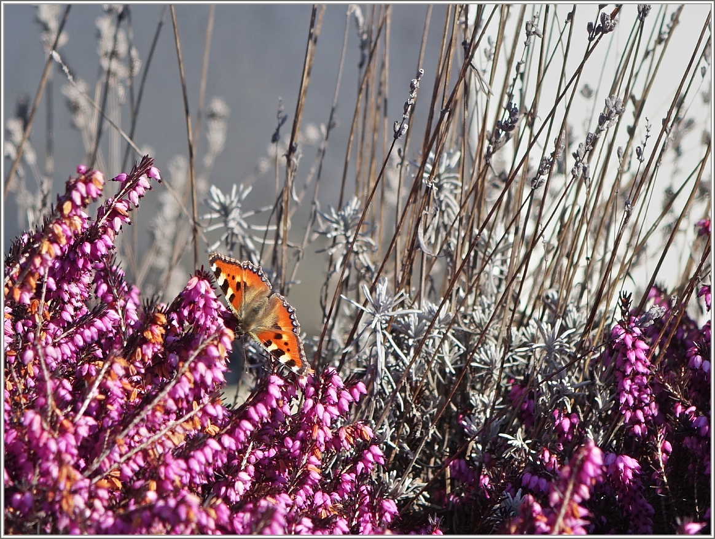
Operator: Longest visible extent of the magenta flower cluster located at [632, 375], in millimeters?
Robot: I'd say 45 millimeters.
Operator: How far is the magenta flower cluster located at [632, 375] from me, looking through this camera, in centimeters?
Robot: It's 34.6 centimeters away.
